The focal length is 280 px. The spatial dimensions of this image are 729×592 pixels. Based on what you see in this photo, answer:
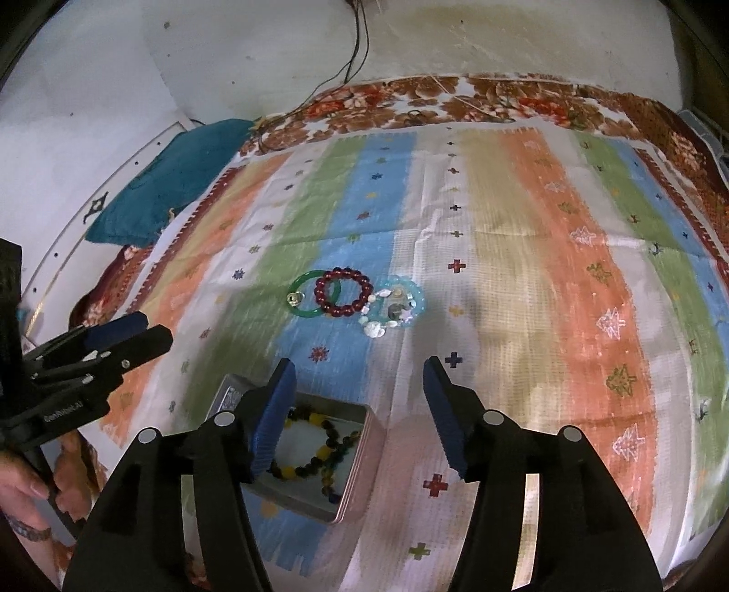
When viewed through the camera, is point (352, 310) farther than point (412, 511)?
Yes

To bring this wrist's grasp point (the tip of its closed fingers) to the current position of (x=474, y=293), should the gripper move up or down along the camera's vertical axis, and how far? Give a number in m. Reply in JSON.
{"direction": "up", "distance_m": 0.042}

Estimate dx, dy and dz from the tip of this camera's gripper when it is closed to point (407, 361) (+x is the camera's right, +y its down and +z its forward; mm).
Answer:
(40, 24, 131)

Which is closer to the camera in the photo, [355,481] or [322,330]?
[355,481]

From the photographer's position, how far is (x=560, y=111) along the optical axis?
476mm

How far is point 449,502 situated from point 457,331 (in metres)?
0.160

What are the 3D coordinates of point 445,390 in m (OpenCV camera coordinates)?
(0.029, 0.033, 0.094)

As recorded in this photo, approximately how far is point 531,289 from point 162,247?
0.779 metres

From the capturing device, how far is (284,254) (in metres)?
0.415

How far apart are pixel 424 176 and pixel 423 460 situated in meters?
0.421

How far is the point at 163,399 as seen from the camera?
0.292 metres

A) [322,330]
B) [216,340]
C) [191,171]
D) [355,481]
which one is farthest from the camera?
[191,171]

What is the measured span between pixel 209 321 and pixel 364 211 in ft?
0.944

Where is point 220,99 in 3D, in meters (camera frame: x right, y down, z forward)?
(-0.594, -0.827, 0.833)

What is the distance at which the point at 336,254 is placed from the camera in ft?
1.249

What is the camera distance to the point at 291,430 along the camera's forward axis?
0.803 ft

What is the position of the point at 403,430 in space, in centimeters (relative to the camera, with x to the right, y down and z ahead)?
(3.5, 11.4, 22.1)

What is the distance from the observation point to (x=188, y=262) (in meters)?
0.488

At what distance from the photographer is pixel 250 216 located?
0.517 m

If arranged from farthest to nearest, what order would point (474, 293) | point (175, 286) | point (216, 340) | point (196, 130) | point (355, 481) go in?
1. point (196, 130)
2. point (175, 286)
3. point (216, 340)
4. point (474, 293)
5. point (355, 481)

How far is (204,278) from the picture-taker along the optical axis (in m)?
0.433

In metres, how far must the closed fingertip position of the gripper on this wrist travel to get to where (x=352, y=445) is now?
0.133

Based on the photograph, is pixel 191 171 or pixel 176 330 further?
pixel 191 171

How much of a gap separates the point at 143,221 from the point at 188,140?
39.9 cm

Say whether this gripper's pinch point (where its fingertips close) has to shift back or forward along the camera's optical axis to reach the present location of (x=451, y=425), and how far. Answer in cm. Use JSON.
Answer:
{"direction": "back", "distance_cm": 4.8}

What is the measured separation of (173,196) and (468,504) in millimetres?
917

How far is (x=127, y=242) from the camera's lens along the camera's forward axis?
64.5cm
